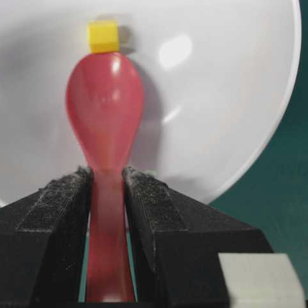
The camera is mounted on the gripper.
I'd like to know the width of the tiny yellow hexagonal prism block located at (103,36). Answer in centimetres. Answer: 1.6 cm
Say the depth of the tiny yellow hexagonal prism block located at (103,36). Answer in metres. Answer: 0.210 m
